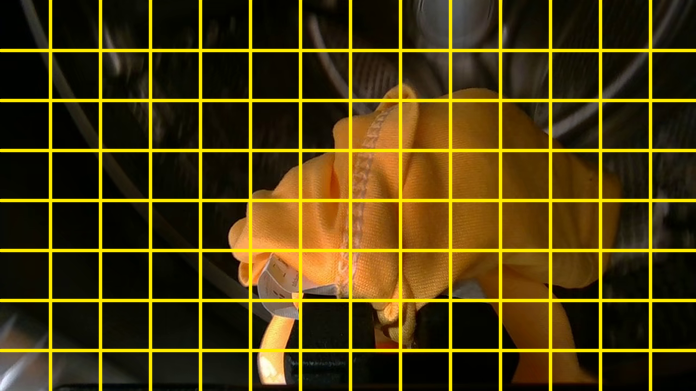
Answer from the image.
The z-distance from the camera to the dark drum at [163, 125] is 341 mm.
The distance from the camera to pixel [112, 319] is 284 mm.
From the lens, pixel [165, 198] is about 336 mm away.
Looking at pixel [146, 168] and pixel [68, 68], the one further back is pixel [146, 168].
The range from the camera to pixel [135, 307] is 296 mm.
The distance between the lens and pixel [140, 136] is 327 mm.
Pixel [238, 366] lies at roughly 305 mm from the camera.
